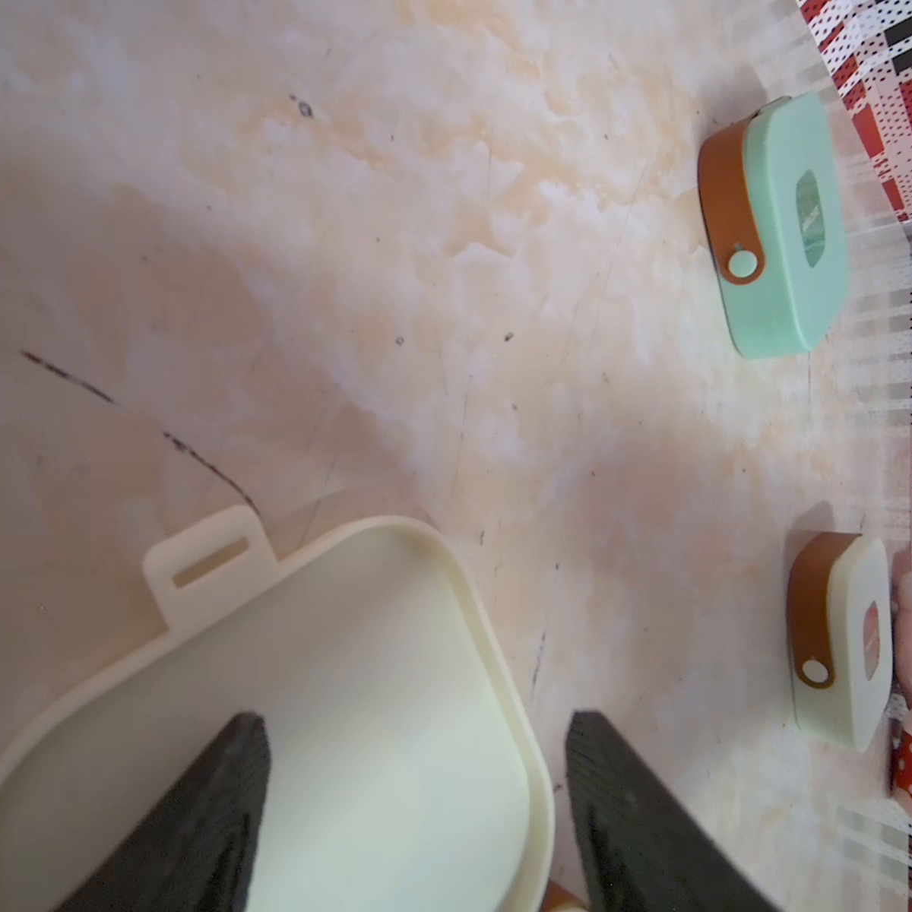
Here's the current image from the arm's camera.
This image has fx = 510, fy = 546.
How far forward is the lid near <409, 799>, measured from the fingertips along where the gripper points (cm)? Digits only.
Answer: 1.2
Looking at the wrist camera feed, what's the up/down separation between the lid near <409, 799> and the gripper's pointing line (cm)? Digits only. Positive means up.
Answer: -3.7
